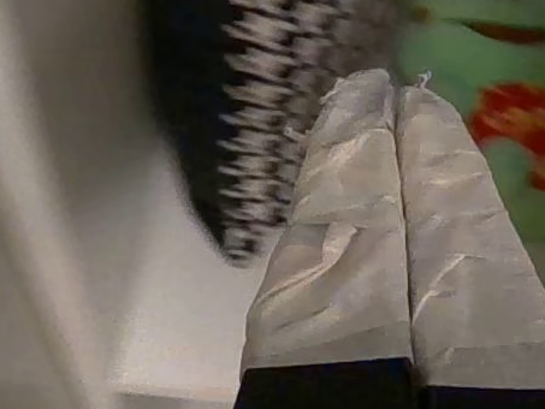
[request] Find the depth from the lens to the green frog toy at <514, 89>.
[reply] ~536 millimeters
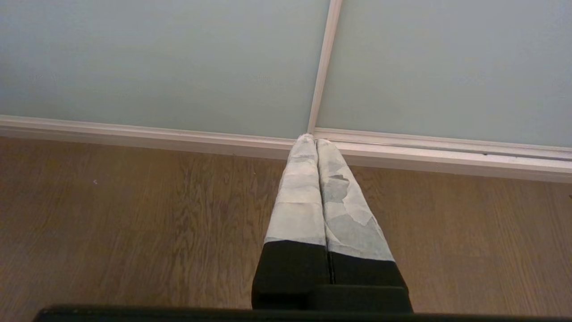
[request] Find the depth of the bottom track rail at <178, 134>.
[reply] ~719 millimeters
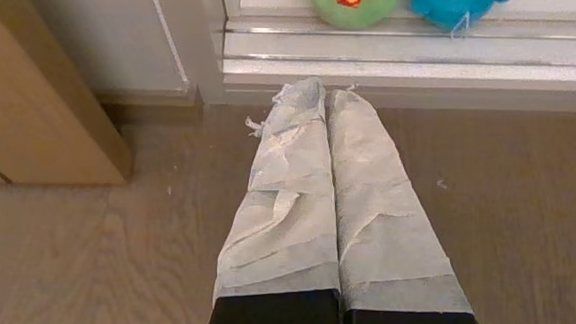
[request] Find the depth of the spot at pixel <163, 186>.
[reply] ~736 millimeters
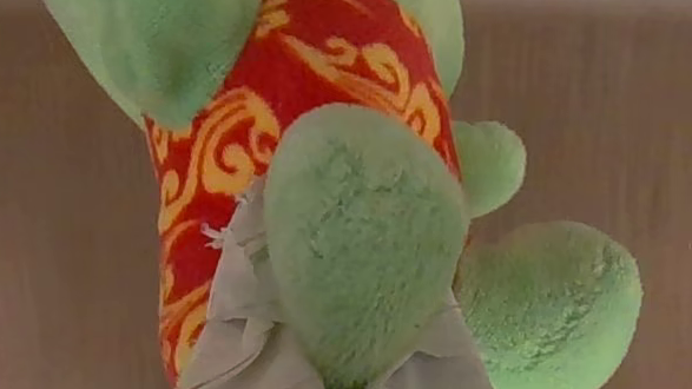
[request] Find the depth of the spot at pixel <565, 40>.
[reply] ~897 millimeters
